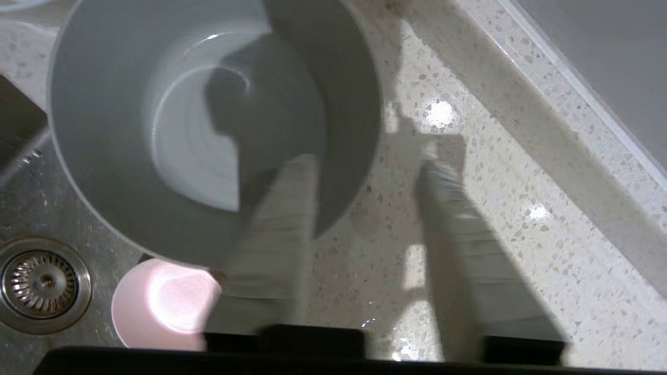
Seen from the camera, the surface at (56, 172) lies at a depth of 38.2 cm.
